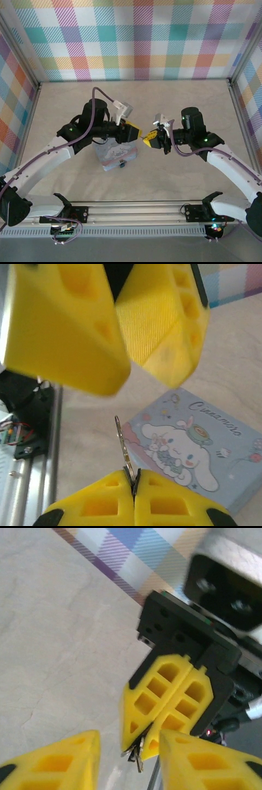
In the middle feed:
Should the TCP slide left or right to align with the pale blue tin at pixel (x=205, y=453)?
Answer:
Right.
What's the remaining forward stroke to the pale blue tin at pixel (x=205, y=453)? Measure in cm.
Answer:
15.0 centimetres.
